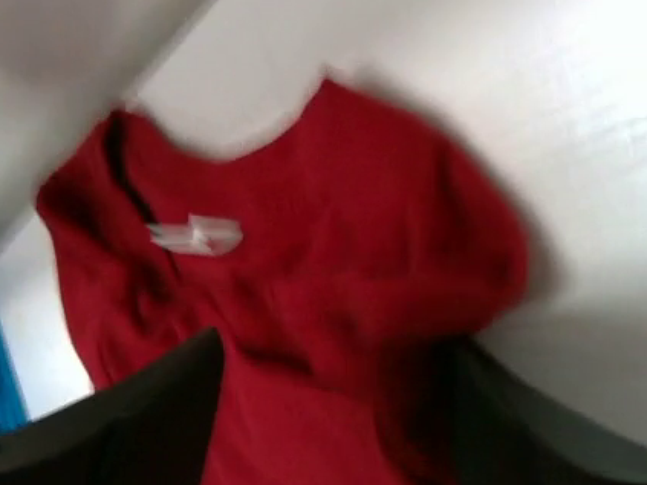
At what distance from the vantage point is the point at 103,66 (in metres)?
0.248

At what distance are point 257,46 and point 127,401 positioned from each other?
12.4cm

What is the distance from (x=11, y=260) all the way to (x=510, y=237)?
40.4 centimetres

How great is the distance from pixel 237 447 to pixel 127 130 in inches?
5.24

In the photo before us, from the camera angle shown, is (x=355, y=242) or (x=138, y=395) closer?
(x=138, y=395)

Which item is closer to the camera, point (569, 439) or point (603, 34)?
point (569, 439)

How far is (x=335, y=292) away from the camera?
0.522 ft

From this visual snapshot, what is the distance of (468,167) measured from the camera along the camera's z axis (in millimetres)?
134

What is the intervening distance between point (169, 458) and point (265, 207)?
0.307ft

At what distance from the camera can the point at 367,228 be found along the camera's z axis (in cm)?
15.3

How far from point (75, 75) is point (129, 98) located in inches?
0.85

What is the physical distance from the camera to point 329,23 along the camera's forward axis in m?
0.162

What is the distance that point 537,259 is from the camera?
0.422 ft

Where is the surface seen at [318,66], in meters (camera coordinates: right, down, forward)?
(-0.001, -0.048, 0.168)

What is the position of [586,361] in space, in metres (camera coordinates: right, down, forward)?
(0.056, 0.026, 0.124)

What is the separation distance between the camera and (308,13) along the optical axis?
0.167 m

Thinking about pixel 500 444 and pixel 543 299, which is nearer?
pixel 500 444

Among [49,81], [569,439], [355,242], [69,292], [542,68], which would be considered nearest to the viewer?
[569,439]

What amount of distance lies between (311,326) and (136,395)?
71 millimetres

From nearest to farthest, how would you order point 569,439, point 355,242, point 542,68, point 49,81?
1. point 569,439
2. point 542,68
3. point 355,242
4. point 49,81

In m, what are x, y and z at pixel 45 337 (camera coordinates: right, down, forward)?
(-0.190, 0.065, 0.415)

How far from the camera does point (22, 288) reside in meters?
0.431

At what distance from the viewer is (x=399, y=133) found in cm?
14.4
